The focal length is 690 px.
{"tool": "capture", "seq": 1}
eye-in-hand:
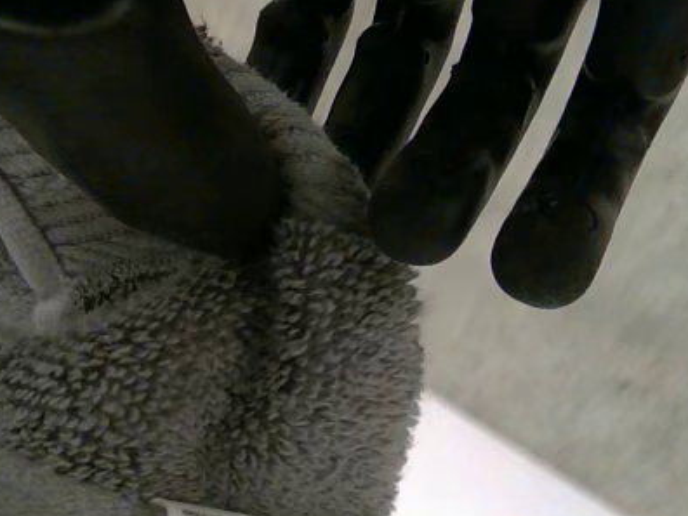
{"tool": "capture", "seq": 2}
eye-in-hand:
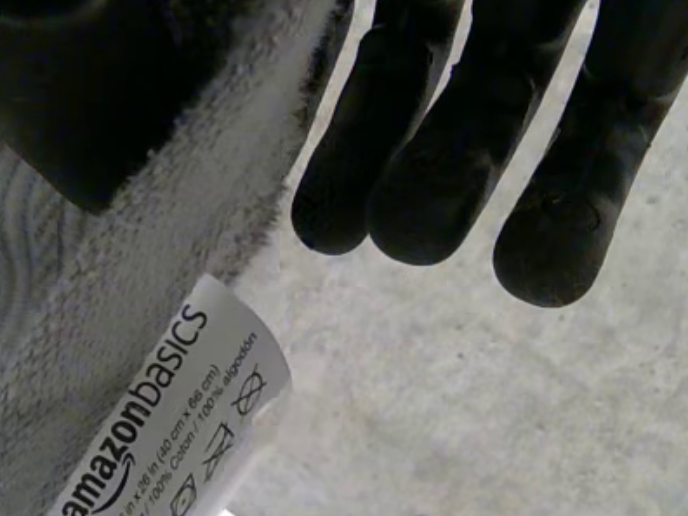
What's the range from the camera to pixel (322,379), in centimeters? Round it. ~67 cm.
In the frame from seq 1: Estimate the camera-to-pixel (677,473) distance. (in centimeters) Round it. ~62 cm.
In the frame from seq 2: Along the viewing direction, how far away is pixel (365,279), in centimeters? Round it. ~67 cm.
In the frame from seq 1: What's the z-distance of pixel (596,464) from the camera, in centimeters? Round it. ~64 cm.
